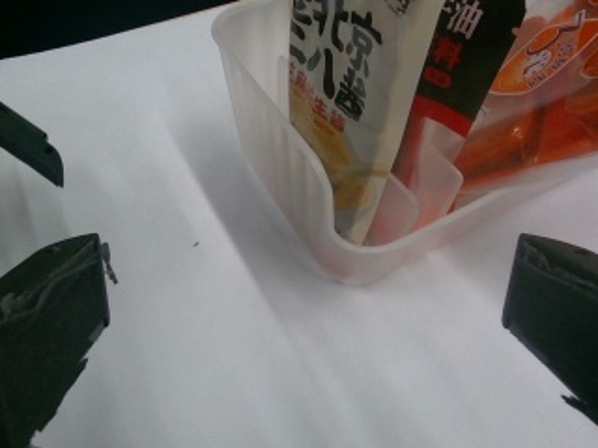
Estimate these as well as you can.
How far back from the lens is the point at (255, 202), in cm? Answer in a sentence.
The point at (255, 202) sits 25.0 cm from the camera.
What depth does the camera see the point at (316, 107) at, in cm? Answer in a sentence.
The camera sees the point at (316, 107) at a depth of 16.5 cm.
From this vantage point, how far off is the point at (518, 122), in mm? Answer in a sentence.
The distance between the lens and the point at (518, 122) is 204 mm.
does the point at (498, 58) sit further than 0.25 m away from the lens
no
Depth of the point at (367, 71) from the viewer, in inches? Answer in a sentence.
In this image, the depth of the point at (367, 71) is roughly 5.3 in.
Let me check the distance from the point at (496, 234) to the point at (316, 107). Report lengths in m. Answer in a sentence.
The distance of the point at (496, 234) from the point at (316, 107) is about 0.142 m.
